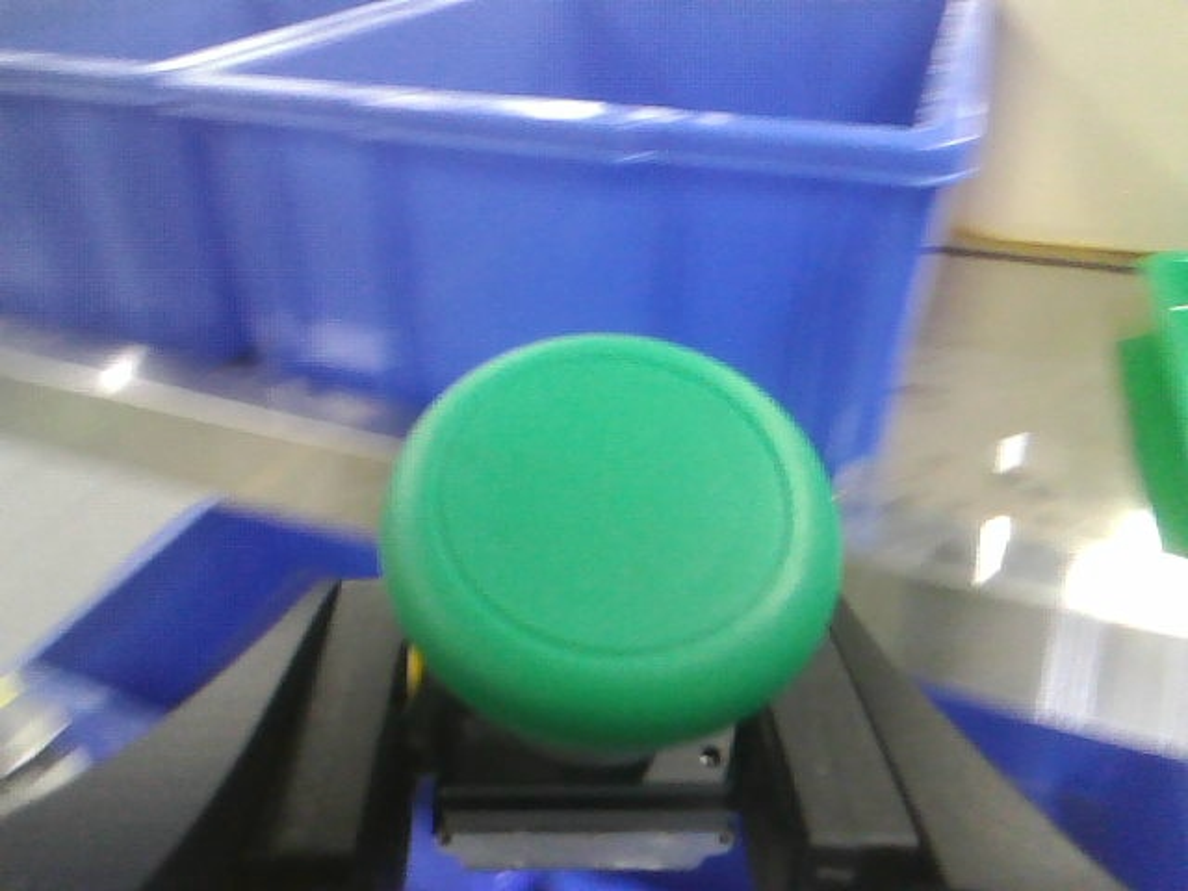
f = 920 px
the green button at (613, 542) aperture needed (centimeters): 4
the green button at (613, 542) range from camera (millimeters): 82
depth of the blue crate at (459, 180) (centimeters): 42
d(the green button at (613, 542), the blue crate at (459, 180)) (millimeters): 358
